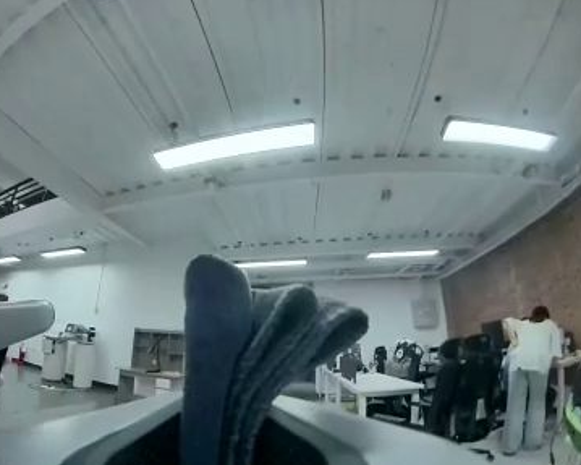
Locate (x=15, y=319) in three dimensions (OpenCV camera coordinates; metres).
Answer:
(-0.183, 0.054, 0.090)

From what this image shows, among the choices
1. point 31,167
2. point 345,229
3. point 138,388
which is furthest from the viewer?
point 345,229

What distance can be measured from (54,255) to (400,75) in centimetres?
557.0

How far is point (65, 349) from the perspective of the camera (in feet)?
8.216

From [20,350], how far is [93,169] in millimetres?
4401

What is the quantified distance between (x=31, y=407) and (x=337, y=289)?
5630 mm

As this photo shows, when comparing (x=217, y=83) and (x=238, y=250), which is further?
(x=238, y=250)

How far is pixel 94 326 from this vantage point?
298.9 centimetres

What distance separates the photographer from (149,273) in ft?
11.253

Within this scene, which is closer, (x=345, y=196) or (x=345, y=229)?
(x=345, y=196)

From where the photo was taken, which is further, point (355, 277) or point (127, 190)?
point (355, 277)

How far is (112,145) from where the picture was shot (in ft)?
6.327

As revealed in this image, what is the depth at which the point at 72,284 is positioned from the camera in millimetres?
3323

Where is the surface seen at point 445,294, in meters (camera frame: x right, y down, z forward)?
(3.582, 1.251, 5.292)

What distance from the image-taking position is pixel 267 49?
151.3 centimetres

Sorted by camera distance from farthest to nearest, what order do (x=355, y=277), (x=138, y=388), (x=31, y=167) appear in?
(x=355, y=277) > (x=138, y=388) > (x=31, y=167)

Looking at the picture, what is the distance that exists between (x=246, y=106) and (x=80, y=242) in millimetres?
4106

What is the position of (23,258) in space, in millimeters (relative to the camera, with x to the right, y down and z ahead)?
(-6274, 360, 3575)

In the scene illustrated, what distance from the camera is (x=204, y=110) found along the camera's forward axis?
1.861 metres

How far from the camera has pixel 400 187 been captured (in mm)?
3102

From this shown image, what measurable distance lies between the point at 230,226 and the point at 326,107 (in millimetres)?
2291

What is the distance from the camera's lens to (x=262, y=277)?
534.2 centimetres

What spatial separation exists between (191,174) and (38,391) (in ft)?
11.551
